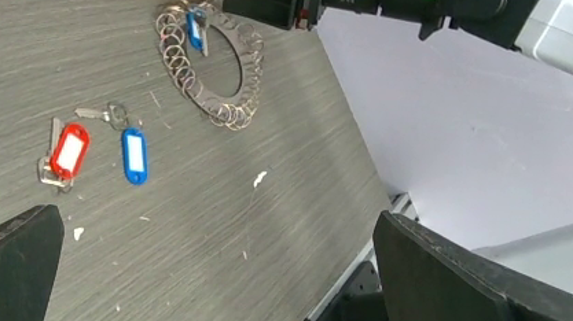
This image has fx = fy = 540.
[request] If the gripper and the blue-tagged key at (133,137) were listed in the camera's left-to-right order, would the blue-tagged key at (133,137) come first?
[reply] yes
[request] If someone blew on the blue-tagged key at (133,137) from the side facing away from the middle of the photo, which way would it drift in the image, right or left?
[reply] right
